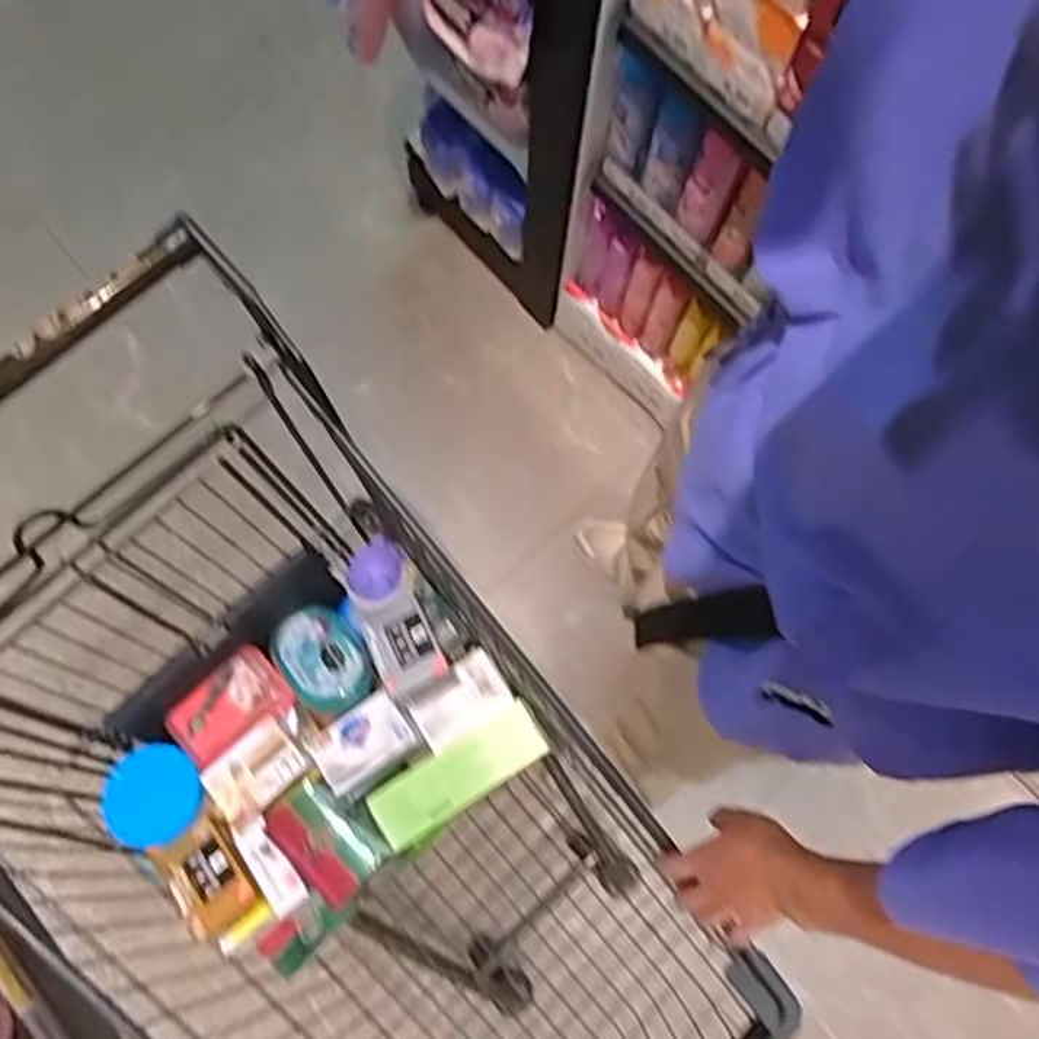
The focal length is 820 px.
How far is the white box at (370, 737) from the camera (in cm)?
83.3
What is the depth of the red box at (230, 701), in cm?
84.7
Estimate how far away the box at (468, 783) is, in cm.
84.1
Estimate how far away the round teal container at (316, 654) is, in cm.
86.9
